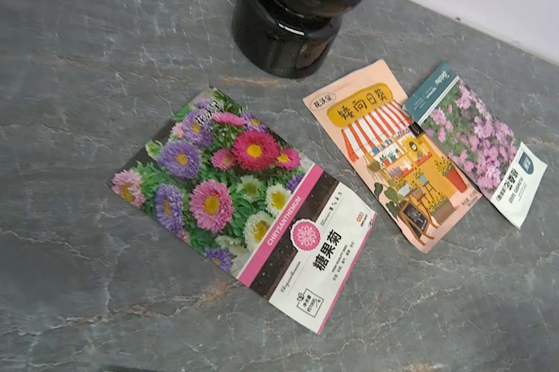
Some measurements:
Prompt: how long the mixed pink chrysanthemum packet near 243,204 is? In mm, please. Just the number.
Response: 173

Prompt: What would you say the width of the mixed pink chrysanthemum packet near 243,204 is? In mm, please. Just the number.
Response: 111

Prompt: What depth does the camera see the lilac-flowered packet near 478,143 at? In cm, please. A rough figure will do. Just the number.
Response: 40

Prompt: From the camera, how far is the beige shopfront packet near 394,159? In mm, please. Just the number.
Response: 346

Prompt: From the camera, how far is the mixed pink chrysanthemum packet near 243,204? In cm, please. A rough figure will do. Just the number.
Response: 27

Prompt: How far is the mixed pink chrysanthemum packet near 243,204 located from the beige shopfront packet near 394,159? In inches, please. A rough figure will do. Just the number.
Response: 6

